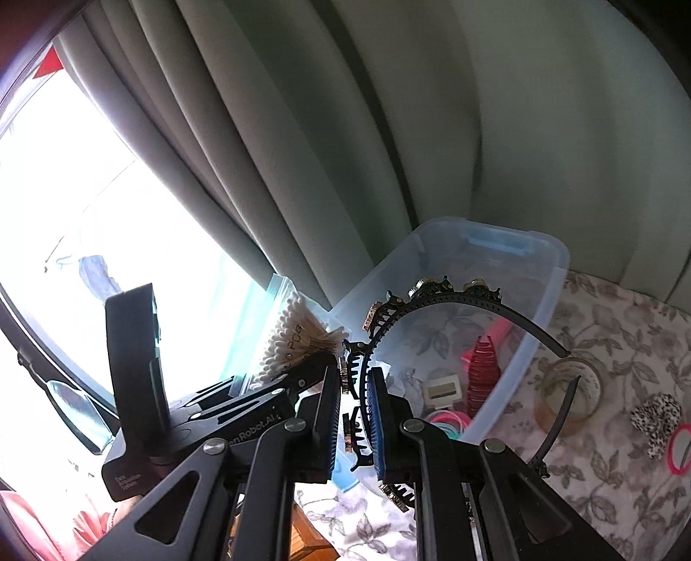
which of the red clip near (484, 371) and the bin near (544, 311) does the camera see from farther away the red clip
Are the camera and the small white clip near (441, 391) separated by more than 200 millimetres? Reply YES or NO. YES
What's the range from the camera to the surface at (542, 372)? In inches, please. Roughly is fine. about 11 inches
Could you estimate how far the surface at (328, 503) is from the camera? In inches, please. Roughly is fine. about 11 inches
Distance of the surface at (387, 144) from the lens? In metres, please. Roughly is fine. about 0.36 metres
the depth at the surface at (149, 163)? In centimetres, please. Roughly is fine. about 22 centimetres
